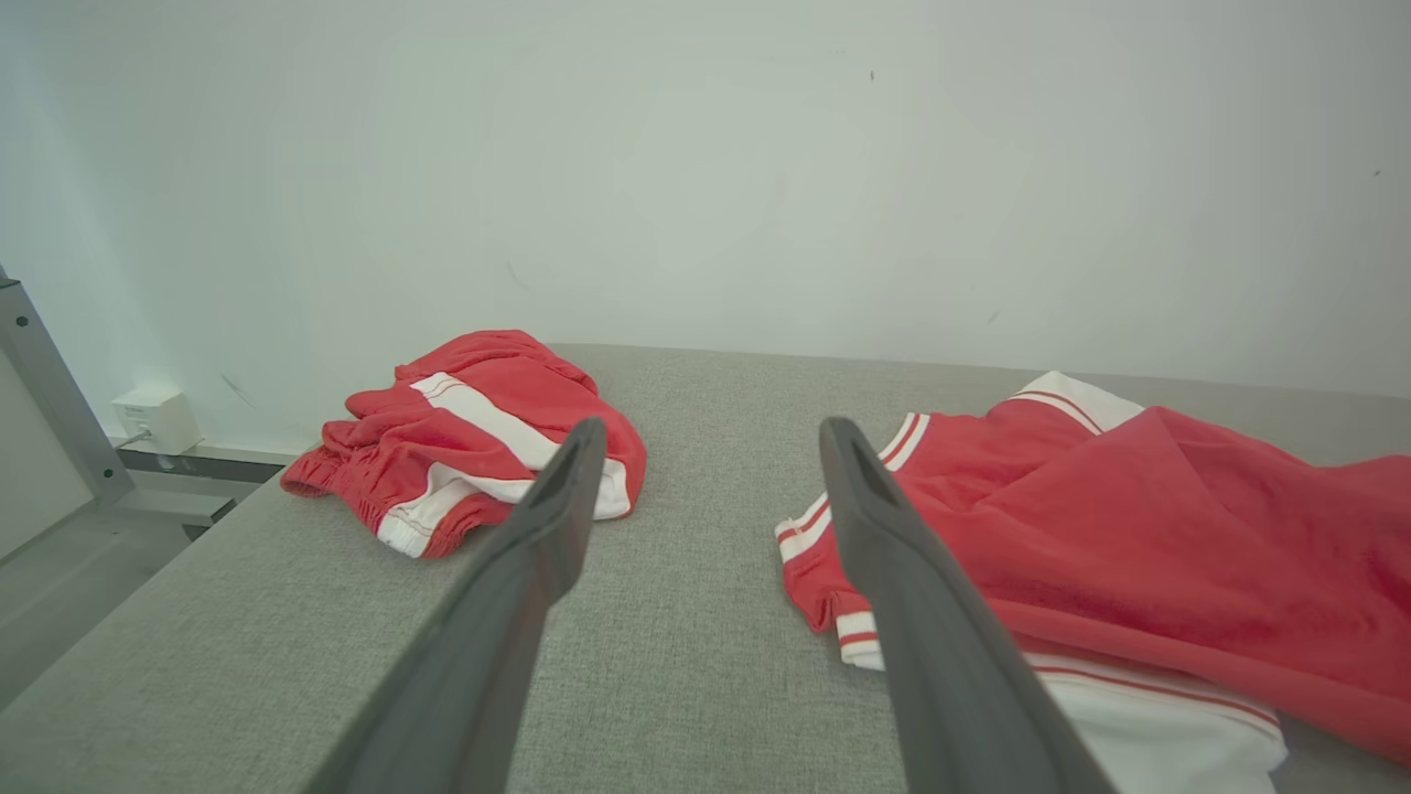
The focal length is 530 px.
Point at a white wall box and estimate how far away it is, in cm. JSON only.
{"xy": [154, 417], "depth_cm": 73.7}
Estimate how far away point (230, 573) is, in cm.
25.8
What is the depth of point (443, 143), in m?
0.59
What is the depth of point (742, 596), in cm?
23.8
